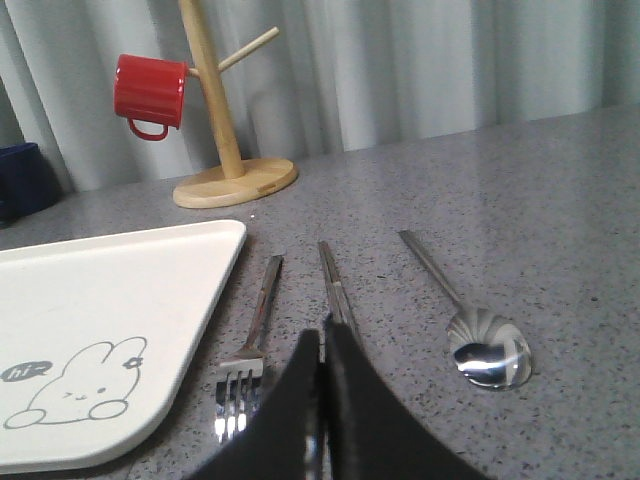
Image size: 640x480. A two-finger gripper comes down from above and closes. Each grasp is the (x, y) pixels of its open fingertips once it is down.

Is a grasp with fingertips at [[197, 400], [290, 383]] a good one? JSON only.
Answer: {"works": true}

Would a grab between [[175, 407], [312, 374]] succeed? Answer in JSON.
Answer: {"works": false, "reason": "blocked"}

